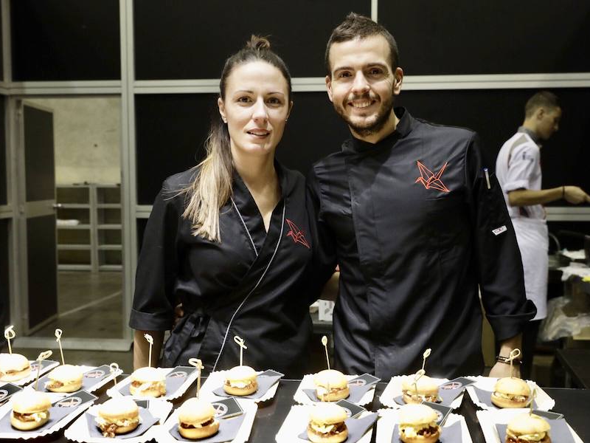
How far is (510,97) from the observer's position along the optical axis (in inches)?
162

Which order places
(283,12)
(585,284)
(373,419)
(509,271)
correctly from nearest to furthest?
(373,419) < (509,271) < (585,284) < (283,12)

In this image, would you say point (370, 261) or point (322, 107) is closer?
point (370, 261)

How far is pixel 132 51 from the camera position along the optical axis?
4338 millimetres

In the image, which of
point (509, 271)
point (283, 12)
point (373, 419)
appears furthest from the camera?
point (283, 12)

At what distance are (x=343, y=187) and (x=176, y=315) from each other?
69cm

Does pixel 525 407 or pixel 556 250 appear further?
pixel 556 250

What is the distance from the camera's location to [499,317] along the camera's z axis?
1746 mm

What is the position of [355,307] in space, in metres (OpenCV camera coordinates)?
(0.19, 0.27, 1.83)

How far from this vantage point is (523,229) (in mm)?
3541

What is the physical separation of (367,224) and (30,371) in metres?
1.05

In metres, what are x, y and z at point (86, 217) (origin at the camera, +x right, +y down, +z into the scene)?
(-3.43, -0.07, 9.67)

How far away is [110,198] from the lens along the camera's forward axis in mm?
9700

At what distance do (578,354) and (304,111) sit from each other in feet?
8.61

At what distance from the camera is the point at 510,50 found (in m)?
4.05

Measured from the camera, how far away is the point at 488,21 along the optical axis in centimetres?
404

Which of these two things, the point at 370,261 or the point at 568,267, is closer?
the point at 370,261

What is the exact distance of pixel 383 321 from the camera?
1.76m

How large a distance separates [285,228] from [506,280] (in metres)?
0.69

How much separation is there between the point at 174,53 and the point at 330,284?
2874mm

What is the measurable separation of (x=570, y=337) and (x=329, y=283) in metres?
2.21

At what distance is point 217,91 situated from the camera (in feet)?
14.0

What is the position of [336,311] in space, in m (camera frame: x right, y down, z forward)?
(0.14, 0.30, 1.92)
